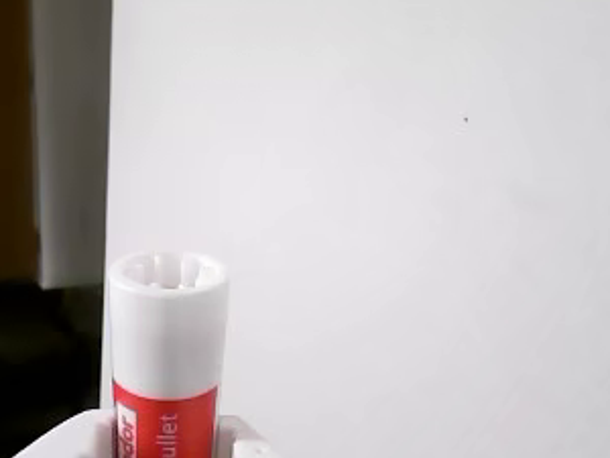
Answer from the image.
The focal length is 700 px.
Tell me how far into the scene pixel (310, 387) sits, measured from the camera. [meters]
0.329 meters.
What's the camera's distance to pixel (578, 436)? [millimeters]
229 millimeters.
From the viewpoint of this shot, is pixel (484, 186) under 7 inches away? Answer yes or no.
No.
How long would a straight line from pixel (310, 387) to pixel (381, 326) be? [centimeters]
5.8 centimeters.
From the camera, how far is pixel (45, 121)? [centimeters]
71.3 centimeters.
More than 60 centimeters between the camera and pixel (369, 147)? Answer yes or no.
No.
